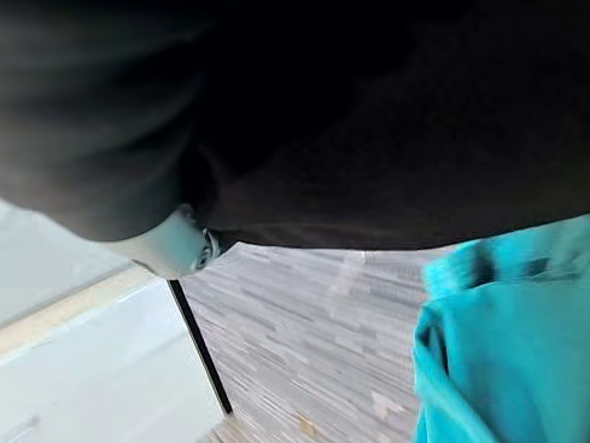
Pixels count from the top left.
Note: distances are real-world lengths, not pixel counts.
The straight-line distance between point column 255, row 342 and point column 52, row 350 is 0.89 metres.
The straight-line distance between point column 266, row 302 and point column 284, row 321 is 0.11 metres.
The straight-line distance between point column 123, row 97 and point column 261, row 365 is 1.70 metres.
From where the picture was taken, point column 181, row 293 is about 1.94 metres away.
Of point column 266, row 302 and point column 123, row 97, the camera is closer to point column 123, row 97.
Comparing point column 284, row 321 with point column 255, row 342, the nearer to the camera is point column 284, row 321.
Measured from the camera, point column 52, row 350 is 1.56 metres away.
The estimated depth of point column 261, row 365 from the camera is 1.64 metres.
